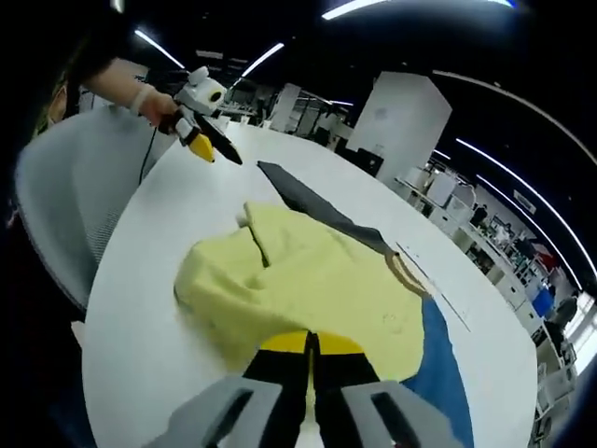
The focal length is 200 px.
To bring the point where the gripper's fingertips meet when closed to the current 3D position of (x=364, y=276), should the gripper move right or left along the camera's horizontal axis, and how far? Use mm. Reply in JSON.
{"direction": "right", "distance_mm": 71}

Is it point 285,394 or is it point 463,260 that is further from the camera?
point 463,260

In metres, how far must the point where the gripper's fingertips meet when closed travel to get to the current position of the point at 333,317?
0.07

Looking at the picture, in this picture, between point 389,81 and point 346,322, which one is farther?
point 389,81

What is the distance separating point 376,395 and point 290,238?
0.830 ft

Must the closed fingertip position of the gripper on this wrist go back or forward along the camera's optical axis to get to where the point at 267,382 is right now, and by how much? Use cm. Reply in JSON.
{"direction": "back", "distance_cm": 7.2}

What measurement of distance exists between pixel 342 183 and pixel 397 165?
2.39 m

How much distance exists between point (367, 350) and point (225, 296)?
0.479 feet

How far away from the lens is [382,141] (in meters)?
2.49

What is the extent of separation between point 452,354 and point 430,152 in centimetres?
356.2

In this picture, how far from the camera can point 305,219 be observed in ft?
1.16

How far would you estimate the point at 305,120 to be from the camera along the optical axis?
530.2cm

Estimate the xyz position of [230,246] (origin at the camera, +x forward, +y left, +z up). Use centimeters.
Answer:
(21.6, 9.2, -0.9)

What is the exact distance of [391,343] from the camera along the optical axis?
18.9 centimetres

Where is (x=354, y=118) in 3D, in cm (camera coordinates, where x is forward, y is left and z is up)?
(333.1, -88.4, 241.7)

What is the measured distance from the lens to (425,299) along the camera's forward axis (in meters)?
0.29

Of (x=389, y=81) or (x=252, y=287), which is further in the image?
(x=389, y=81)

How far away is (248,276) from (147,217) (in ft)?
0.59

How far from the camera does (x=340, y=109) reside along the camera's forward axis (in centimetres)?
470.0

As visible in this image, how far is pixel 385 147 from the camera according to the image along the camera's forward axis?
2.47m

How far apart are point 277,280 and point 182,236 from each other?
0.456ft

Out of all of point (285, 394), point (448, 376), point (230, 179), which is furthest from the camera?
point (230, 179)

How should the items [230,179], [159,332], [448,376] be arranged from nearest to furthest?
[159,332] → [448,376] → [230,179]

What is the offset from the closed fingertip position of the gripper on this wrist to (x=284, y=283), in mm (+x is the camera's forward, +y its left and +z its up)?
(73, 37, 9)

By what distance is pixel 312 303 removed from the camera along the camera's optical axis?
7.71 inches

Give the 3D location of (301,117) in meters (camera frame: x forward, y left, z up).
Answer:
(5.133, 0.241, 3.684)

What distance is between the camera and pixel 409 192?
265.9cm
